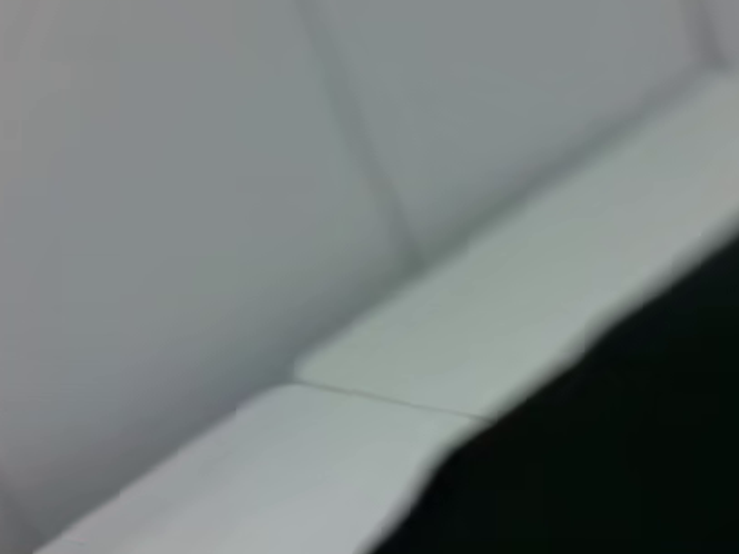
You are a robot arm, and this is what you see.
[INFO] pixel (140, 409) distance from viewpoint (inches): 34.4
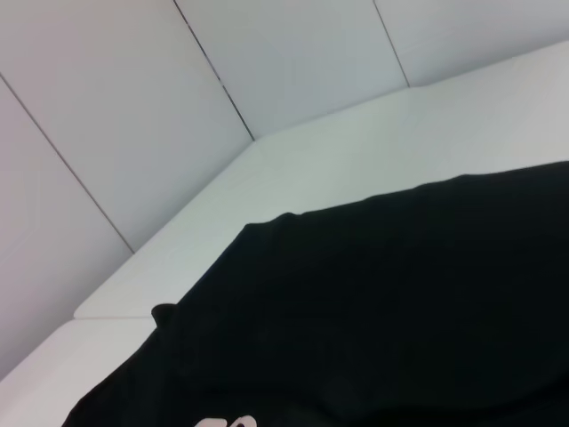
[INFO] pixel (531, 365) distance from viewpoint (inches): 13.5
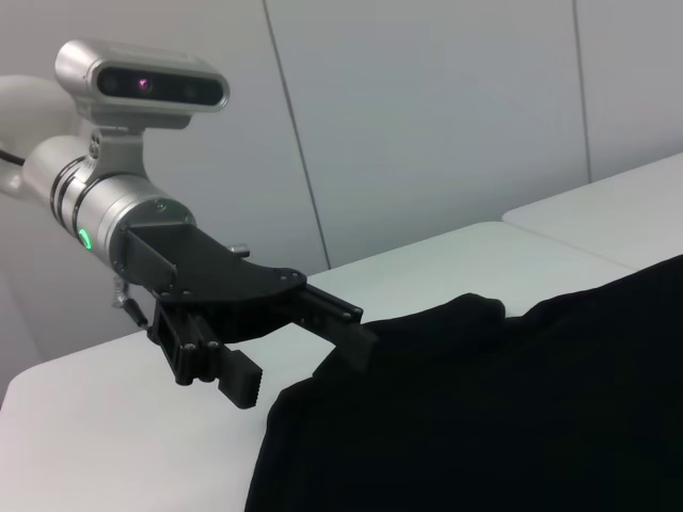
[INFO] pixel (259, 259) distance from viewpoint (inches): 33.5
